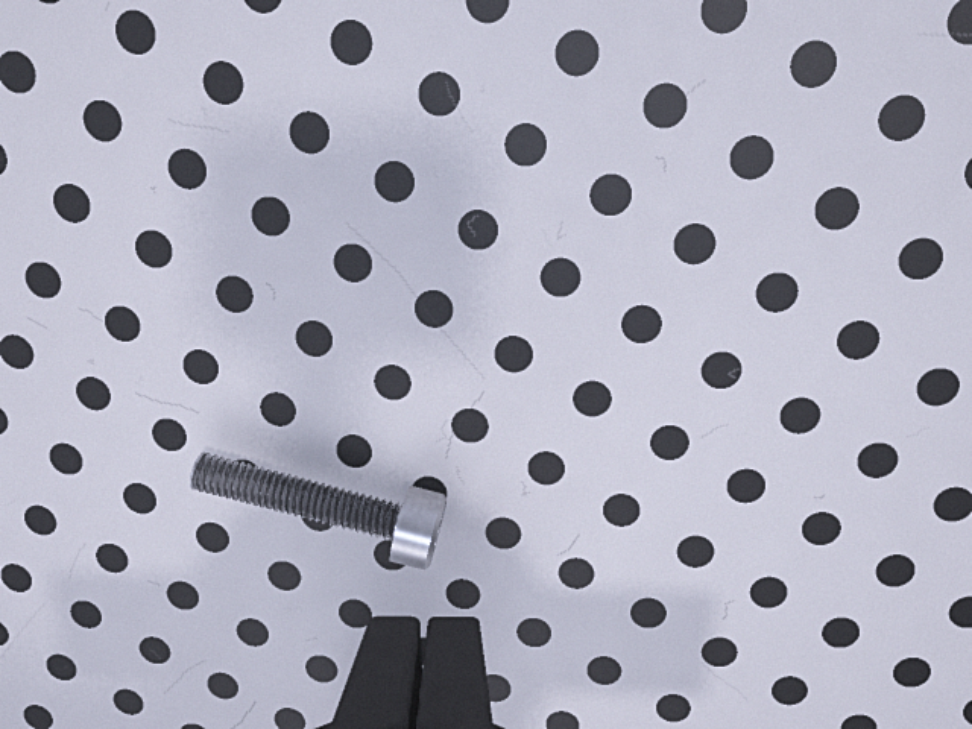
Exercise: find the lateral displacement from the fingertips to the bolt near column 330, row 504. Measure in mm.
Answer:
21 mm left.
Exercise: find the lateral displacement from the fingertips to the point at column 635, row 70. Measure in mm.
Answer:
34 mm right.
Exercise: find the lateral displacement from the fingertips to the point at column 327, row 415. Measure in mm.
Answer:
23 mm left.
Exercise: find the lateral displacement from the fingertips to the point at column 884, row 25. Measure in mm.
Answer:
74 mm right.
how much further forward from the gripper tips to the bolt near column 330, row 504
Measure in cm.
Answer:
4 cm.
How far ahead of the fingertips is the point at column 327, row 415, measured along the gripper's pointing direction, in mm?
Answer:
51 mm.
